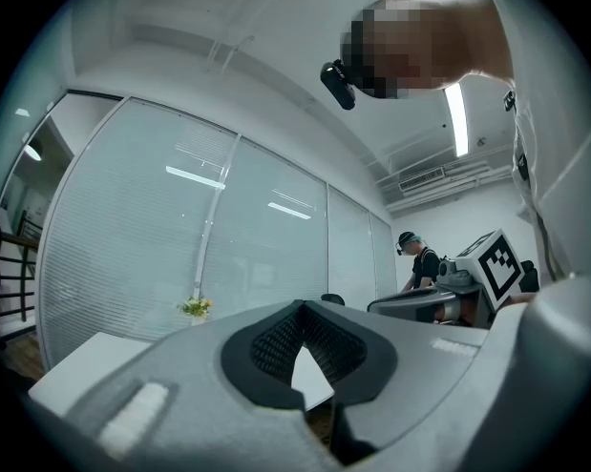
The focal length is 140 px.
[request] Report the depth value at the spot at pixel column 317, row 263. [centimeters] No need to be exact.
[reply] Approx. 132 centimeters
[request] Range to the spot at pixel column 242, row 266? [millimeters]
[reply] Approx. 923 millimeters
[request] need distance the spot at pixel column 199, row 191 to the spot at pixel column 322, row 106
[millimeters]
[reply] Approx. 2107 millimeters
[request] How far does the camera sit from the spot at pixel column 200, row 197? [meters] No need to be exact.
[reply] Approx. 0.82 meters
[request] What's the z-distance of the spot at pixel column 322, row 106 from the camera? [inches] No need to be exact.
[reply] Approx. 66 inches
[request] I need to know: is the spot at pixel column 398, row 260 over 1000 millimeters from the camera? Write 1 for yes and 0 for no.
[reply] 1
